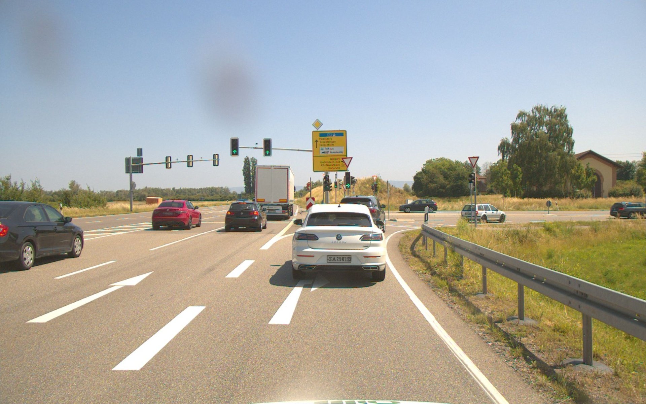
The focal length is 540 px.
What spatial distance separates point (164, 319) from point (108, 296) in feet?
7.19

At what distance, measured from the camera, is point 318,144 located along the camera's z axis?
1637 inches

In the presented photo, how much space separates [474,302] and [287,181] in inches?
1270

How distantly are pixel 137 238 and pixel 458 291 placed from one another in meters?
15.5

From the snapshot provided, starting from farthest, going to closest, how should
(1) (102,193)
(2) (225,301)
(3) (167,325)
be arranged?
(1) (102,193) > (2) (225,301) > (3) (167,325)

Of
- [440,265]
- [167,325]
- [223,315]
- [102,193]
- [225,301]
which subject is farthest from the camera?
[102,193]

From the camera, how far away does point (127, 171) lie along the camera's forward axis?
2496 inches

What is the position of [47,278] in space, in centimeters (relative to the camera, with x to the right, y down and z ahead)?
(-548, 149, 1062)

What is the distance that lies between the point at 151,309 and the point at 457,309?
14.5 ft

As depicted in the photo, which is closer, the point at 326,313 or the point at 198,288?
the point at 326,313

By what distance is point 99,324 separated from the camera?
680 centimetres

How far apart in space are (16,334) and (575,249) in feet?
102

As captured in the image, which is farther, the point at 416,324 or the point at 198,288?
the point at 198,288

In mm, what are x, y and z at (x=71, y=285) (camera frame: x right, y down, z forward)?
(-4671, 1508, 9885)

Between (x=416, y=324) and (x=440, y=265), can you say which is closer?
(x=416, y=324)

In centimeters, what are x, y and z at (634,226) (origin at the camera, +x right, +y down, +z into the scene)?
(2149, 184, 3809)

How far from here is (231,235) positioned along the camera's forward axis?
919 inches

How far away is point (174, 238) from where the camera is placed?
21.5 meters

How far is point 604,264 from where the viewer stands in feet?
86.1

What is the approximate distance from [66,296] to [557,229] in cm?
3241

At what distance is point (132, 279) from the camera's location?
10575mm

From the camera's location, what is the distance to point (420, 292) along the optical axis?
30.3 ft

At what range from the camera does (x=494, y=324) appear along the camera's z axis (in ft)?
22.8
